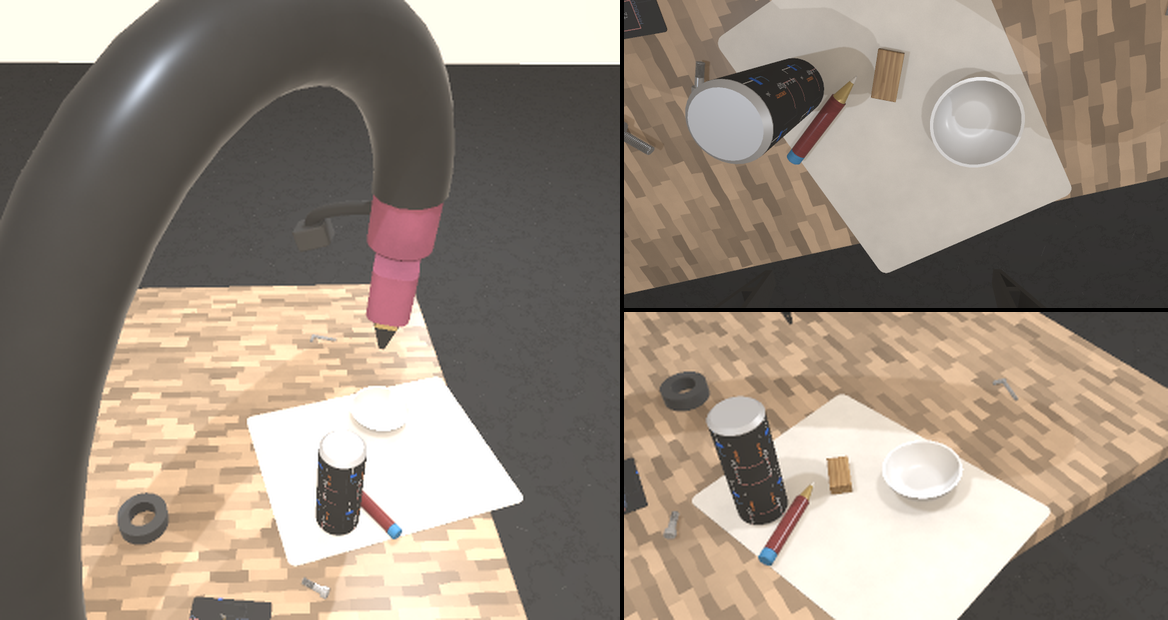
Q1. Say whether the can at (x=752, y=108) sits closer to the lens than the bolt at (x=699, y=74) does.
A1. yes

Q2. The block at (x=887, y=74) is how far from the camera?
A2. I'd estimate 11.7 inches.

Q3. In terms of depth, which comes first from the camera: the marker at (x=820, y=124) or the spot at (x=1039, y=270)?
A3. The marker at (x=820, y=124), by the look of it.

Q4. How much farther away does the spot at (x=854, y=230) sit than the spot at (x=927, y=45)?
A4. The spot at (x=854, y=230) is farther by 3.0 inches.

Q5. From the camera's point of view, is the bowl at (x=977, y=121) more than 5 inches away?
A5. yes

